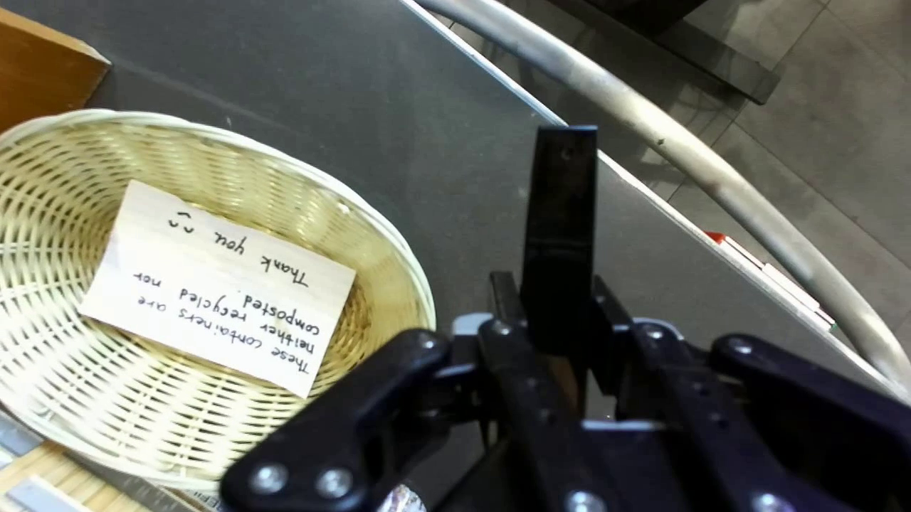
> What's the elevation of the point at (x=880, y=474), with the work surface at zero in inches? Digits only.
8.1
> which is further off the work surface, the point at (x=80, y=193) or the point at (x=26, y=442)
point at (x=26, y=442)
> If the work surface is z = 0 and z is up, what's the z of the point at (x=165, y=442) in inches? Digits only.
1.9
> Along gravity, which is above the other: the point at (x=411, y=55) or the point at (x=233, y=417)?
point at (x=233, y=417)
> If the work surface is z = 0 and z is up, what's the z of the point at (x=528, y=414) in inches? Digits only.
8.2
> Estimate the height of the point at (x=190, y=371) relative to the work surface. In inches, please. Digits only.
0.7
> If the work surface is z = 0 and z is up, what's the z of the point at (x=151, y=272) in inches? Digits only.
0.7
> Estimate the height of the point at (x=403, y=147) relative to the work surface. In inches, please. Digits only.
0.0
